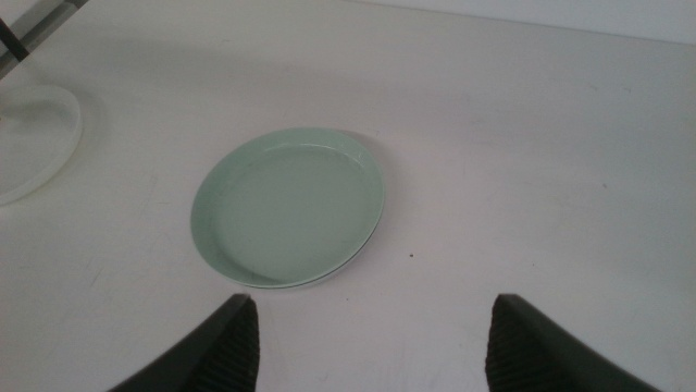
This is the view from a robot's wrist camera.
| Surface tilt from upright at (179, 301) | 90 deg |
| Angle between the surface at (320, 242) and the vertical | 88 deg |
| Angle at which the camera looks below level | 54 deg |
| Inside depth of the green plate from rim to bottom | 16 mm |
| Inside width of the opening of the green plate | 177 mm |
